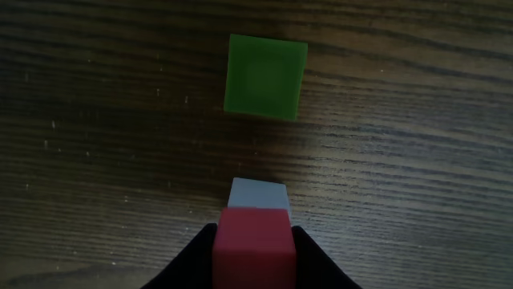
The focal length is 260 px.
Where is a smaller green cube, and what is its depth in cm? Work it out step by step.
Position in the image: (266, 60)
Edges: (259, 115), (269, 39)
Size in the image = √((269 - 259)² + (115 - 39)²) = 77 px
Actual size ≈ 2.5 cm
Distance from the camera = focal length · actual size / size in the image = 260 · 2.5 / 77 = 8.4 cm
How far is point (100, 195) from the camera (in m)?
0.13
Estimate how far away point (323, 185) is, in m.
0.13
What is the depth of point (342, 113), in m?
0.12
